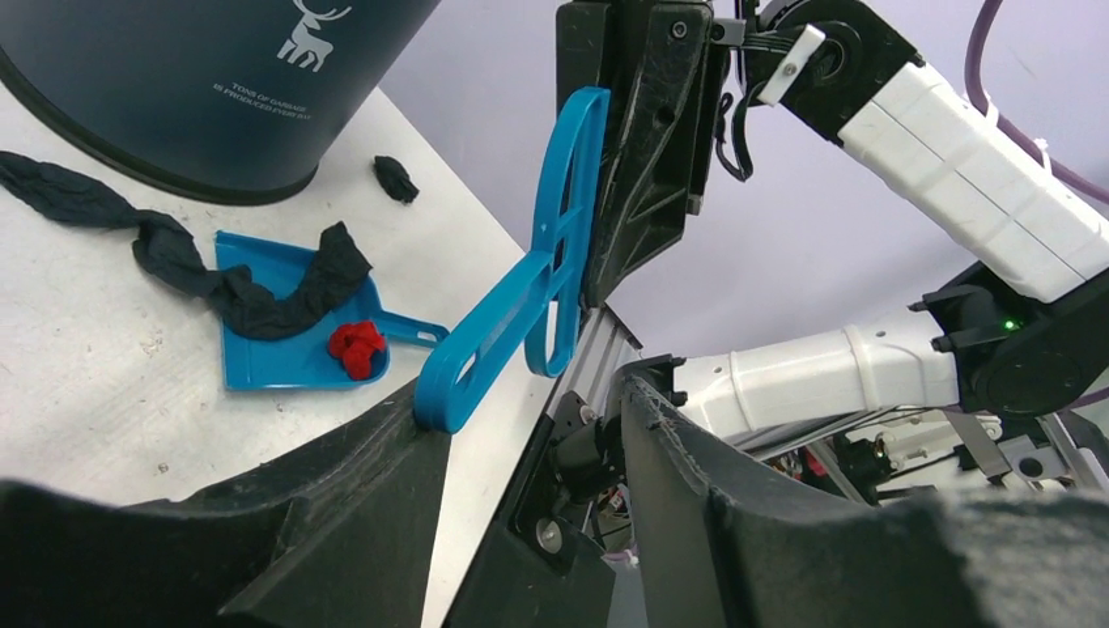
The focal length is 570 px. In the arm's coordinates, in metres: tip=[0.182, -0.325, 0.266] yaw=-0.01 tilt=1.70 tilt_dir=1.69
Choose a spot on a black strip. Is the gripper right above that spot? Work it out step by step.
Black strip: pixel (271, 315)
Where the gripper would land: below the image
Error right in the image: about -0.035 m
Error up in the image: about 0.189 m
Image right, in the arm's axes = (cos(yaw), sin(yaw)) = (cos(-0.01), sin(-0.01)) = (1.000, -0.010)
Image up, in the arm's axes = (-sin(yaw), cos(yaw)) = (0.010, 1.000)
Move = error right * image right + error up * image up = -0.035 * (1.000, -0.010) + 0.189 * (0.010, 1.000) = (-0.033, 0.189) m
Target = tip + move = (0.182, -0.325) + (-0.033, 0.189) = (0.149, -0.136) m
Length of the move = sqrt((-0.033)^2 + 0.189^2) = 0.192 m
Lined up (within 0.02 m)? 0.192 >= 0.02, so no
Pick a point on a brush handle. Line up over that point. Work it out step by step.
Brush handle: pixel (523, 301)
Where the gripper would land: below the image
Error right in the image: about -0.010 m
Error up in the image: about 0.020 m
Image right, in the arm's axes = (cos(yaw), sin(yaw)) = (cos(-0.01), sin(-0.01)) = (1.000, -0.010)
Image up, in the arm's axes = (-sin(yaw), cos(yaw)) = (0.010, 1.000)
Move = error right * image right + error up * image up = -0.010 * (1.000, -0.010) + 0.020 * (0.010, 1.000) = (-0.010, 0.020) m
Target = tip + move = (0.182, -0.325) + (-0.010, 0.020) = (0.172, -0.305) m
Length of the move = sqrt((-0.010)^2 + 0.020^2) = 0.022 m
Lined up before the move (within 0.02 m)? 0.022 >= 0.02, so no
